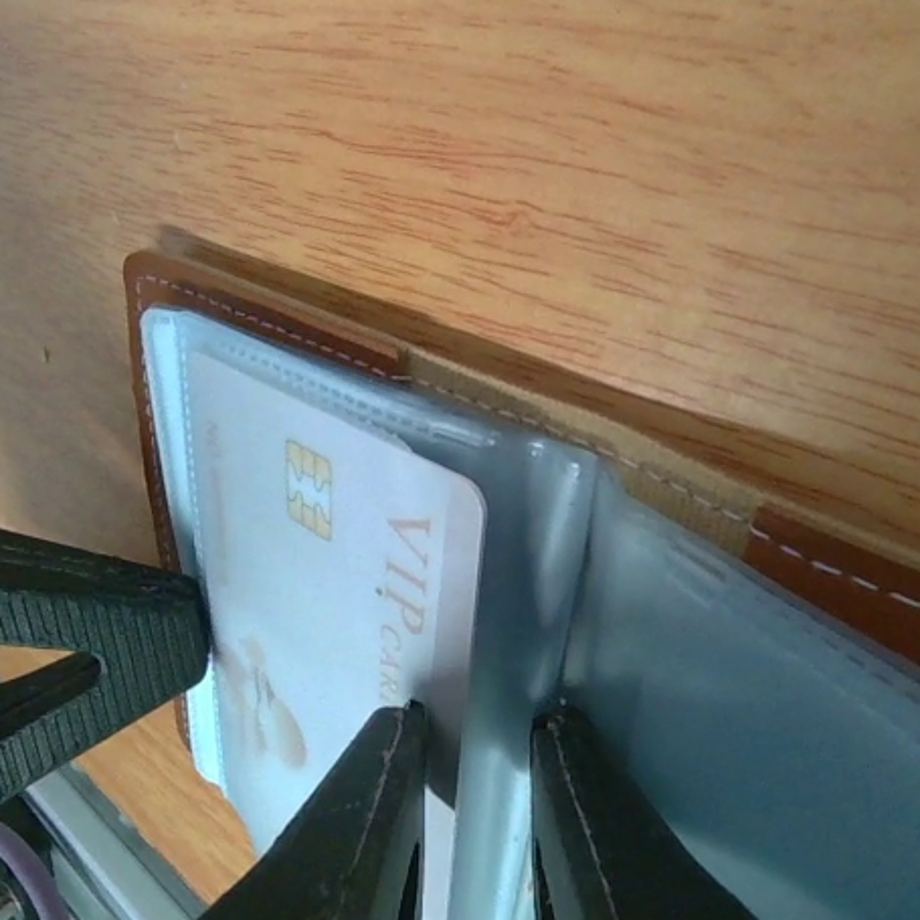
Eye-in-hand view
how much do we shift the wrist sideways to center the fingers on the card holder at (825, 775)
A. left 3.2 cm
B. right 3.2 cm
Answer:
B. right 3.2 cm
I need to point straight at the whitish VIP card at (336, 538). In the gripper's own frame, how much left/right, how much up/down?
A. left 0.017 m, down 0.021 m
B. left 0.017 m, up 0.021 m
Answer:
B. left 0.017 m, up 0.021 m
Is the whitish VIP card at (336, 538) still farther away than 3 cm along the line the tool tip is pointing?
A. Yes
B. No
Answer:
B. No
